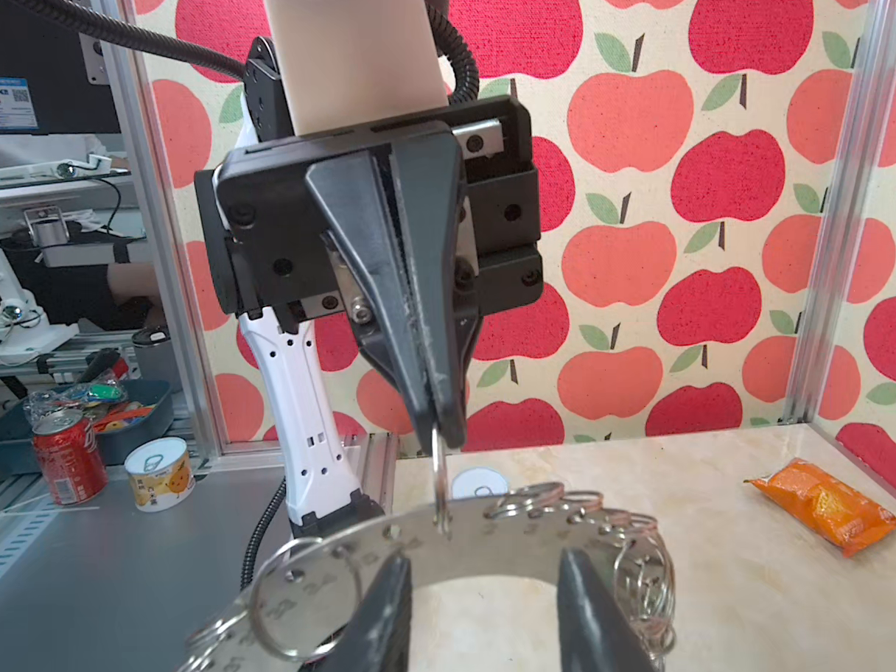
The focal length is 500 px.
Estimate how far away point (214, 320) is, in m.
0.76
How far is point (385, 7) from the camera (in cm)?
13.9
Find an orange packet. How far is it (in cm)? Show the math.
Pixel: (824, 505)
Edges: (808, 527), (839, 480)
Size in the image = sqrt((839 - 808)^2 + (527 - 480)^2) = 56 px
Actual size: about 7.4 cm
Depth = focal length * actual size / size in the image = 500 * 7.4 / 56 = 66.1 cm
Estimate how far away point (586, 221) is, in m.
0.76
